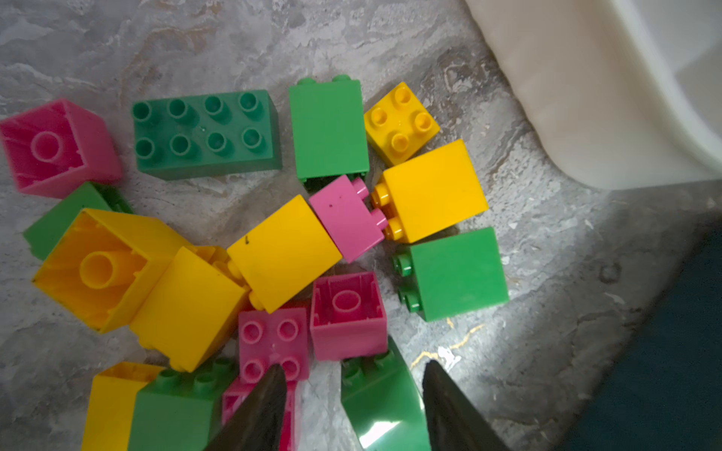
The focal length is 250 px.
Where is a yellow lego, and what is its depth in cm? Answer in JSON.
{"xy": [427, 194], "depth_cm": 11.0}
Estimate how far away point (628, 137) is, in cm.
9.6
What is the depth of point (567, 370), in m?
0.142
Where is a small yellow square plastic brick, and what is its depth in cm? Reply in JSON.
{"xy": [287, 251], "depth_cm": 10.8}
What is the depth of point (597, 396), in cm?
13.5
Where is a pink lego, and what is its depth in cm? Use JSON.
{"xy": [56, 138], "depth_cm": 11.6}
